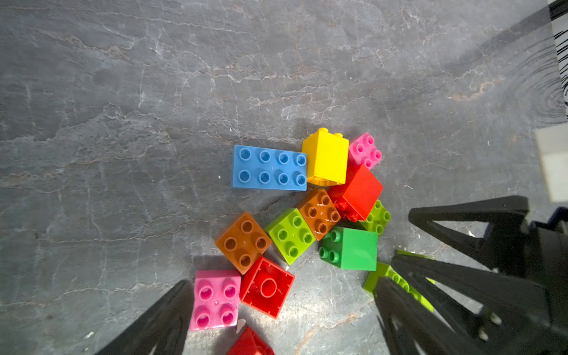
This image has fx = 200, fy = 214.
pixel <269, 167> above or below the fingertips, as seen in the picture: above
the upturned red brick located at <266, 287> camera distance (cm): 15.2
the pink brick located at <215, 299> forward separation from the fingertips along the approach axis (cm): 2.6
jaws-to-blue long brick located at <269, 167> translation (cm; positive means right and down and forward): (-1.0, -2.2, 8.7)
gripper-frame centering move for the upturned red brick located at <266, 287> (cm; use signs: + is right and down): (-1.2, 5.0)
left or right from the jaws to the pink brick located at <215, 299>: left
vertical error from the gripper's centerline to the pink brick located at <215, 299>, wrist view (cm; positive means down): 4.5
